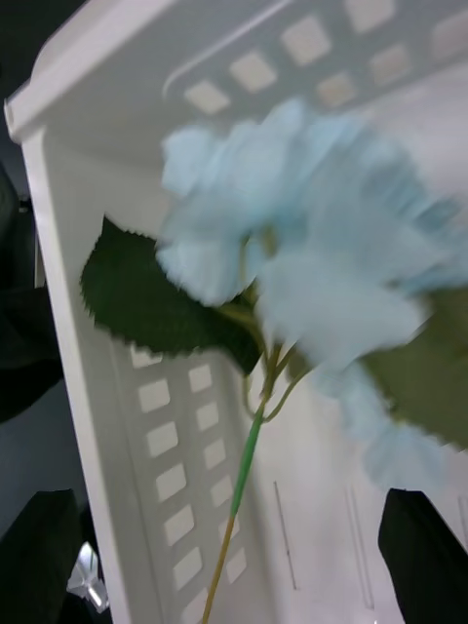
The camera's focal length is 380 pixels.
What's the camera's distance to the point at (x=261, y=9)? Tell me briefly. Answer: It's 0.137 meters away.
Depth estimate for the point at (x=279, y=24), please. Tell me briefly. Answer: Roughly 0.146 meters from the viewpoint.
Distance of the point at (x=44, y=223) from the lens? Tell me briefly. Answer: Around 0.190 meters.
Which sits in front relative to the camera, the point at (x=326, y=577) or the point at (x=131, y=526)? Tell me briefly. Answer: The point at (x=131, y=526), it seems.
